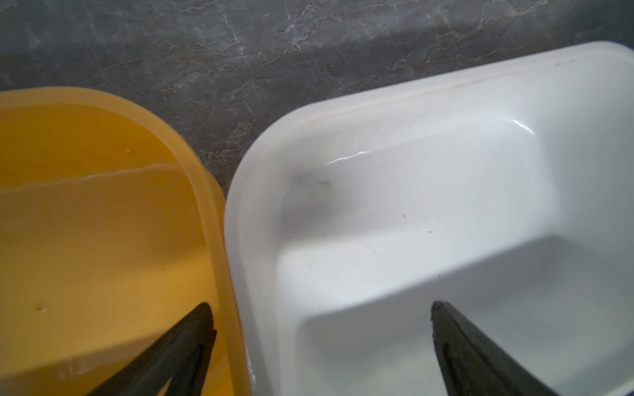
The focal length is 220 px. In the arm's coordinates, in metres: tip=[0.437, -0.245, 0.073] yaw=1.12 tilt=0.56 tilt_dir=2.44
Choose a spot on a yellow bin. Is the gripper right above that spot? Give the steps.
Yellow bin: at (113, 259)
Spot straight below the gripper: (306, 277)
Gap right in the image ~ -0.116 m
Gap up in the image ~ 0.015 m
Image right, in the arm's axes = (cos(yaw), sin(yaw)) = (cos(1.12), sin(1.12)) = (0.436, 0.900)
Image up, in the arm's axes = (-sin(yaw), cos(yaw)) = (-0.900, 0.436)
Move = gap right * image right + gap up * image up = -0.116 * (0.436, 0.900) + 0.015 * (-0.900, 0.436) = (-0.064, -0.098) m
New position = tip + move = (0.437, -0.245) + (-0.064, -0.098) = (0.373, -0.343) m
Length of the move = sqrt((-0.064)**2 + (-0.098)**2) = 0.117 m
Lined up (within 0.02 m)? 0.117 >= 0.02, so no
